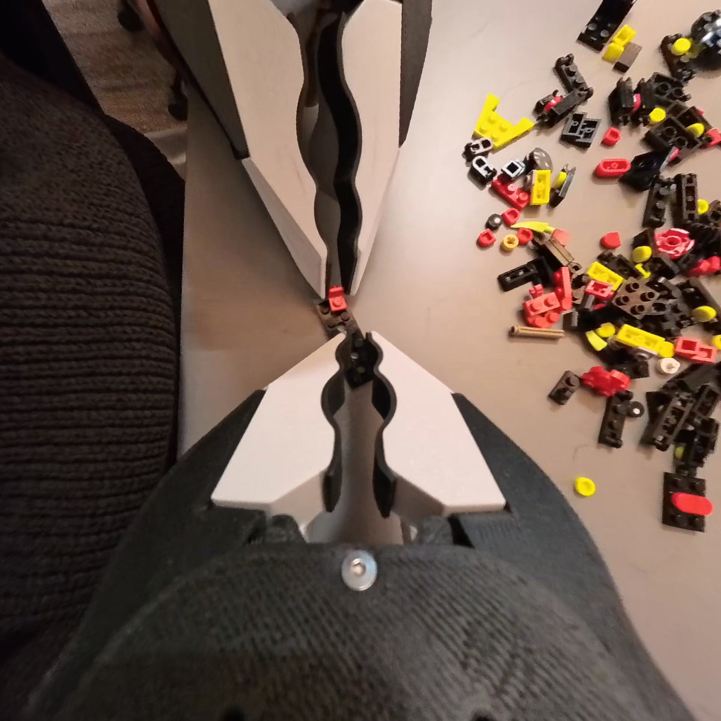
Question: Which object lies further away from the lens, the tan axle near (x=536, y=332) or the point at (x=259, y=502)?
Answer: The tan axle near (x=536, y=332).

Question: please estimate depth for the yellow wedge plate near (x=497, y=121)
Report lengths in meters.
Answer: 0.170 meters.

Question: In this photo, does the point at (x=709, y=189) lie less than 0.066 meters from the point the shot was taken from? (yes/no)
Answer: No.

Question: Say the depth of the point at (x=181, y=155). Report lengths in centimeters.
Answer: 22.8 centimeters.

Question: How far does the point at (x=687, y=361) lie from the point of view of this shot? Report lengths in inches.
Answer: 6.0 inches.

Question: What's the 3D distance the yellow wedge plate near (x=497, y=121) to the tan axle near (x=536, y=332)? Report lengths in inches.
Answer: 4.8 inches.

